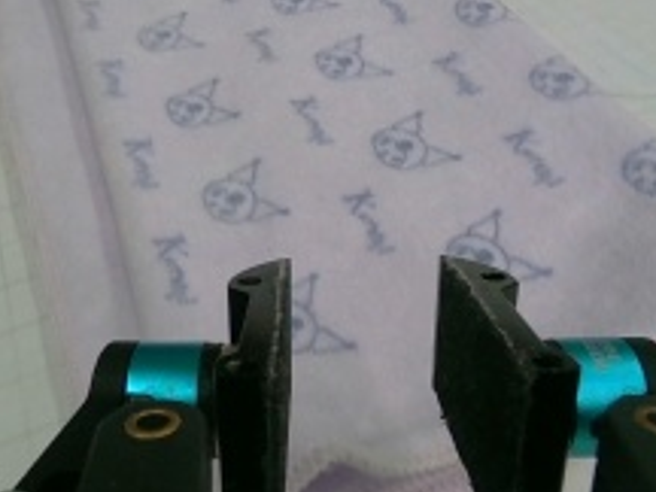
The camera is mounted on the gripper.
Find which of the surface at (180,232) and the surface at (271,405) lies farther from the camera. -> the surface at (180,232)
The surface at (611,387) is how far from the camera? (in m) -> 0.078m
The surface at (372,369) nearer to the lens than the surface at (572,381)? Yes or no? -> no
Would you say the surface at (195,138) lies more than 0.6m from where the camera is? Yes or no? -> no
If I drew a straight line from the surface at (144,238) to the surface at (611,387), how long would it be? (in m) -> 0.170m
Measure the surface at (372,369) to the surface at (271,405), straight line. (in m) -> 0.110m
